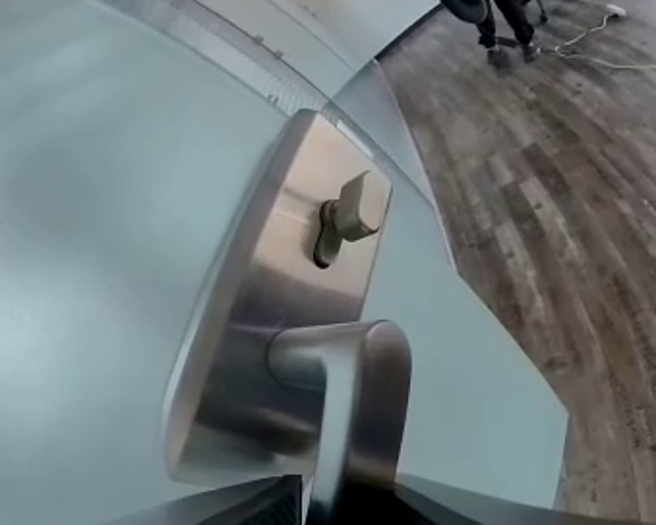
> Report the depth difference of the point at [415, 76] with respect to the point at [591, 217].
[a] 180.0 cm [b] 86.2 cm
[a]
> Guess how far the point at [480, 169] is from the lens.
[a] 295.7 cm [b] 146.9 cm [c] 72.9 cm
[b]
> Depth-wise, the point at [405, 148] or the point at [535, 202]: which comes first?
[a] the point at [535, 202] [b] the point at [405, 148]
[a]
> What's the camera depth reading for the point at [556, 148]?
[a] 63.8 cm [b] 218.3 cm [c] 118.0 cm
[c]
